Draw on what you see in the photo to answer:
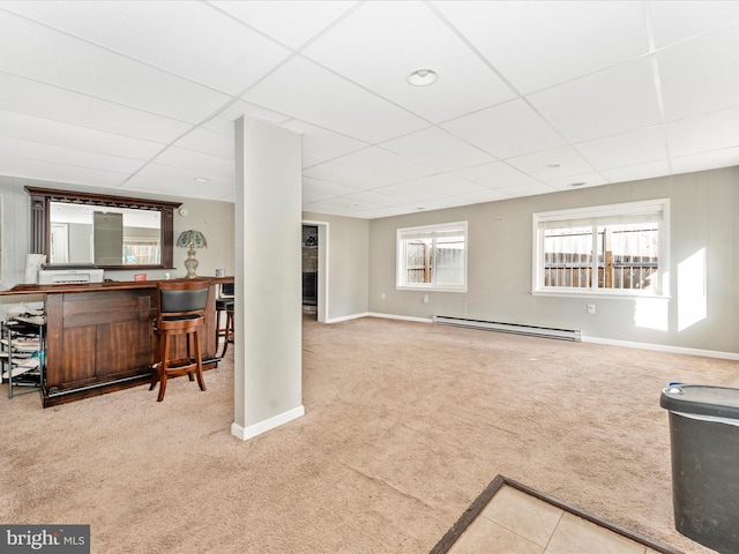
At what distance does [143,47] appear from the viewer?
1675 millimetres

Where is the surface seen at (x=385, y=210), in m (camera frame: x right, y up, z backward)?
(0.31, 1.31, -6.82)

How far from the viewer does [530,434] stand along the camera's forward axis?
8.03 ft

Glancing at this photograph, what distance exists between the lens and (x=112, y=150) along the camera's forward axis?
319cm

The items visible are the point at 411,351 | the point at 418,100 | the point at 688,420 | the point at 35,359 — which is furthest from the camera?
the point at 411,351

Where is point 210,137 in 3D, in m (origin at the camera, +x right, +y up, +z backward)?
(-1.33, 1.16, -2.88)

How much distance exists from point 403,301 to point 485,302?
1867 mm

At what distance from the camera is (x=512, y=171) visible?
406cm

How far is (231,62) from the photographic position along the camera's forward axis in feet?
5.96

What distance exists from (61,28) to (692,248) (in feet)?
20.3

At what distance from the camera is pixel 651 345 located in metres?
4.65

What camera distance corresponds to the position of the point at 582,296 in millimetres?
5219

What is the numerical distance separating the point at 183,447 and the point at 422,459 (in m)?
1.58

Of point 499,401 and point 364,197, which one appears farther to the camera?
point 364,197

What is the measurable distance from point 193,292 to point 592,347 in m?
5.12

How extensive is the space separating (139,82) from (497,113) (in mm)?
2309

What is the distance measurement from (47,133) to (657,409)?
17.8 ft

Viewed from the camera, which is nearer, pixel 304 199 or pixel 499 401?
pixel 499 401

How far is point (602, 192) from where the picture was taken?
498 cm

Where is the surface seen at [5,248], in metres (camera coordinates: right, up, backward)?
(-4.29, 0.33, -4.06)

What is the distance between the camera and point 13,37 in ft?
5.19

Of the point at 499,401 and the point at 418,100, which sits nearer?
the point at 418,100

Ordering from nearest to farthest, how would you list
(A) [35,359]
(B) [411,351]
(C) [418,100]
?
(C) [418,100], (A) [35,359], (B) [411,351]
